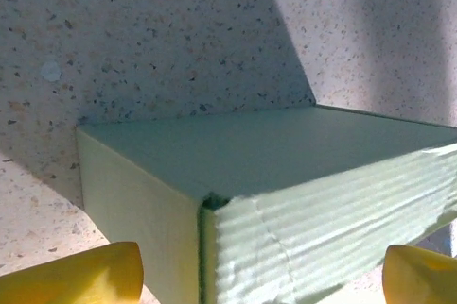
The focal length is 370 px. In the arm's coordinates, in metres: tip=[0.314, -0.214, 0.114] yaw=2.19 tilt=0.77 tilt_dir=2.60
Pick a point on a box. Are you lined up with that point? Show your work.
Box: at (276, 205)
Going straight down, the gripper lands at: (261, 263)
Gap right in the picture ≈ 0.005 m
Gap up in the picture ≈ 0.015 m
Picture right, in the arm's axes = (cos(yaw), sin(yaw)) = (cos(2.19), sin(2.19)) = (-0.580, 0.814)
Picture up, in the arm's axes = (-sin(yaw), cos(yaw)) = (-0.814, -0.580)
Move = gap right × picture right + gap up × picture up = 0.005 × (-0.580, 0.814) + 0.015 × (-0.814, -0.580) = (-0.015, -0.005) m
New position = tip + move = (0.314, -0.214) + (-0.015, -0.005) = (0.299, -0.219) m
Length of the move = √((-0.015)² + (-0.005)²) = 0.016 m
Lined up (within 0.02 m)? 0.016 < 0.02, so yes
